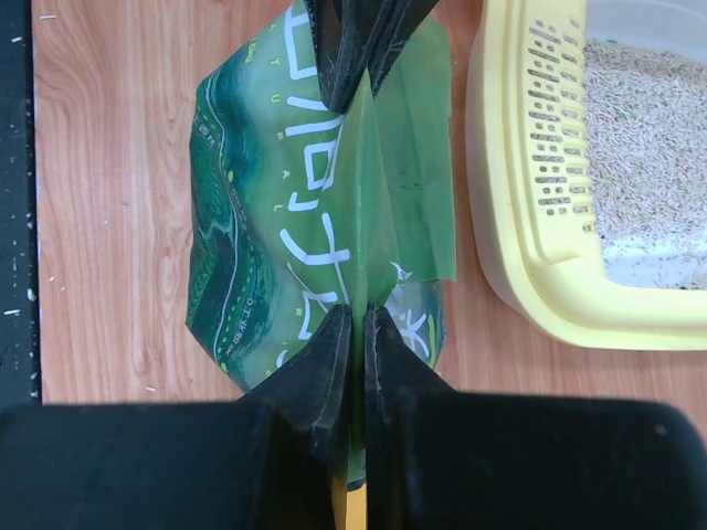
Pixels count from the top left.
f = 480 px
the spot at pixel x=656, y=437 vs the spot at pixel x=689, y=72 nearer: spot at pixel x=656, y=437
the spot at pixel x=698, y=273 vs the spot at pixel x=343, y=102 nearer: spot at pixel x=343, y=102
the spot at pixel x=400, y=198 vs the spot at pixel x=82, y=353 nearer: spot at pixel x=400, y=198
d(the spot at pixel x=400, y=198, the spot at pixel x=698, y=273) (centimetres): 37.9
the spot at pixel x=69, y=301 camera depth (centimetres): 29.0
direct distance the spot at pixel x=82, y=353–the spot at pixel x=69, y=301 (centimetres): 3.3
